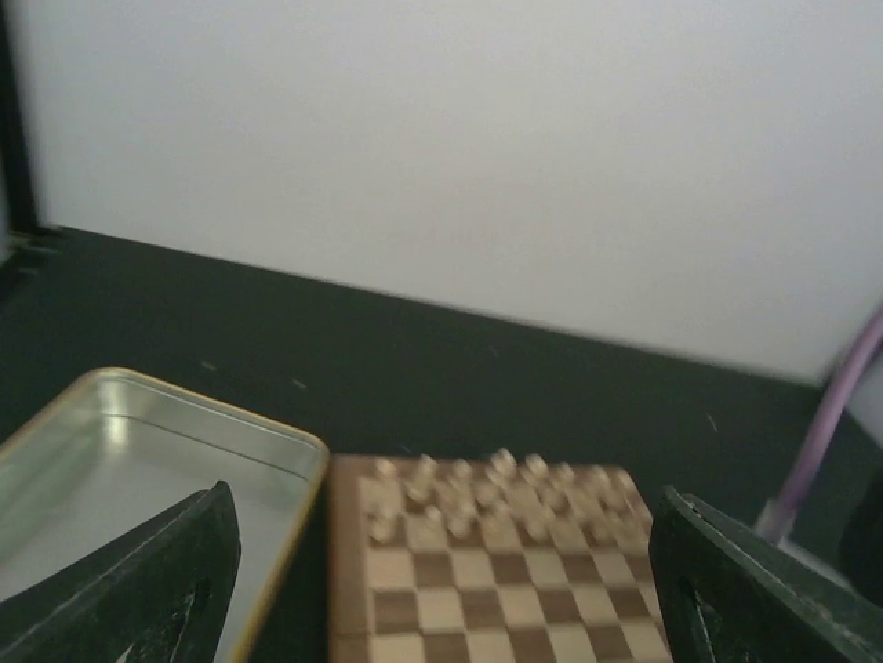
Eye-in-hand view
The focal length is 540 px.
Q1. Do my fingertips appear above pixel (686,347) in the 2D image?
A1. No.

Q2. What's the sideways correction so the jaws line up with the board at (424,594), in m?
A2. Left by 0.017 meters.

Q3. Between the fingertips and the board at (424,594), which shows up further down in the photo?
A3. The board at (424,594).

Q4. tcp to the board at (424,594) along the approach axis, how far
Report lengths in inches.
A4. 7.2 inches.

